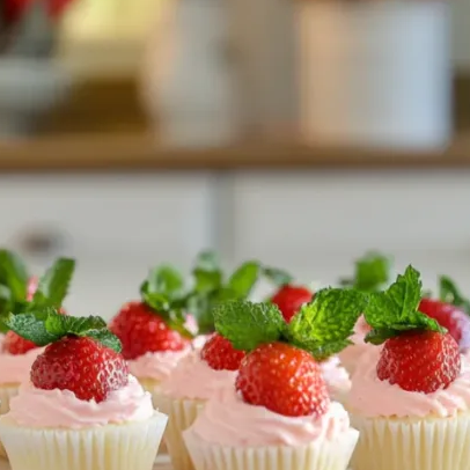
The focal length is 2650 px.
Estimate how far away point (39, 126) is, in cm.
244.6
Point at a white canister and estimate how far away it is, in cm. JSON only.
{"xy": [375, 71], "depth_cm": 221.0}
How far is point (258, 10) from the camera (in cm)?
238.5
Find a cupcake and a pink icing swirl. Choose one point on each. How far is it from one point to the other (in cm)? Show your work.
Cupcake: at (418, 409), depth ≈ 109.7 cm
Pink icing swirl: at (264, 424), depth ≈ 102.9 cm
Gap across the image ≈ 6.3 cm
Depth gap = 109.7 − 102.9 = 6.8 cm
Distance = √(gap across the image² + depth gap²) = √(6.3² + 6.8²) = 9.3 cm
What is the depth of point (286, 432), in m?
1.028
